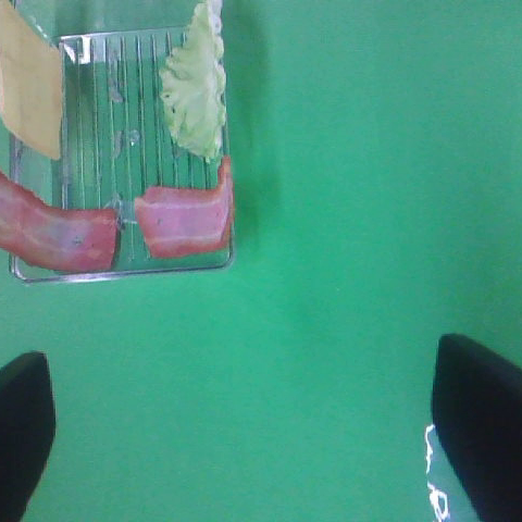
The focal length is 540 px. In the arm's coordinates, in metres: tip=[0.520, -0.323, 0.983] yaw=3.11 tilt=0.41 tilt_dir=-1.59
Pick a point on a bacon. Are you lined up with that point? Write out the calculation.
Bacon: at (186, 218)
Spot straight below the gripper: (224, 302)
Gap right in the image ~ -0.026 m
Gap up in the image ~ 0.056 m
Image right, in the arm's axes = (cos(yaw), sin(yaw)) = (cos(3.11), sin(3.11)) = (-1.000, 0.032)
Image up, in the arm's axes = (-sin(yaw), cos(yaw)) = (-0.032, -1.000)
Move = gap right * image right + gap up * image up = -0.026 * (-1.000, 0.032) + 0.056 * (-0.032, -1.000) = (0.024, -0.057) m
Target = tip + move = (0.520, -0.323) + (0.024, -0.057) = (0.544, -0.380) m
Distance to move = sqrt(0.024**2 + (-0.057)**2) = 0.062 m
Lined up (within 0.02 m)? 0.062 >= 0.02, so no
